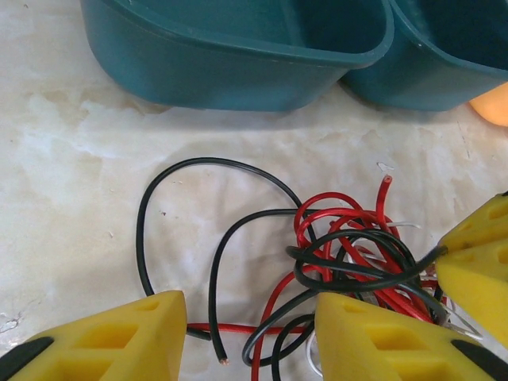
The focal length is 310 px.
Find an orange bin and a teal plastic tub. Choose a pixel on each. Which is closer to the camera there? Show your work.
Orange bin: pixel (490, 105), depth ≈ 29.1 cm
Teal plastic tub: pixel (228, 55), depth ≈ 12.5 cm
Compare the depths: 12.5 < 29.1
Closer: teal plastic tub
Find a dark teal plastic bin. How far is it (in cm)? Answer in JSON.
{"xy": [447, 57], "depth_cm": 18.3}
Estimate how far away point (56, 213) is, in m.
0.134
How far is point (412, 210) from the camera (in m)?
0.224
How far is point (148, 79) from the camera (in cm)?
14.5
